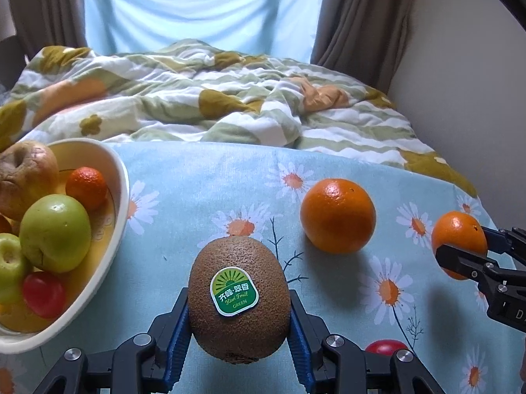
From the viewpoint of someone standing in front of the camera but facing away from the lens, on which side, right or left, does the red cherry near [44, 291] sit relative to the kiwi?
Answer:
left
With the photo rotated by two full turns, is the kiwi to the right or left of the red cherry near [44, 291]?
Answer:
right
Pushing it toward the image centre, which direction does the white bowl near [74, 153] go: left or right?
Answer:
right
